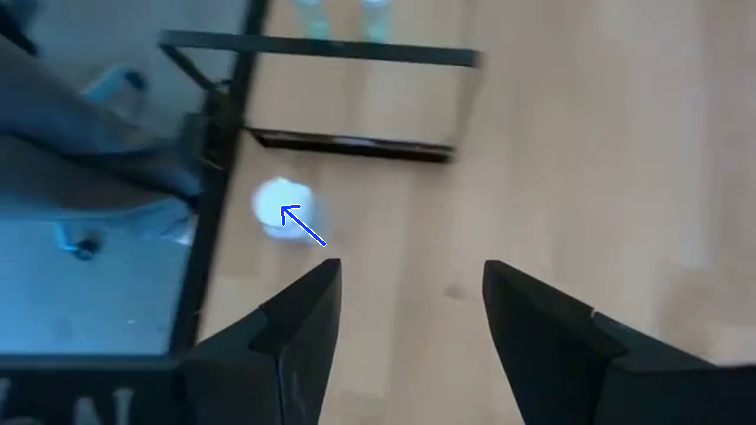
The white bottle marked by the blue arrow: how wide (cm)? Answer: 5.2 cm
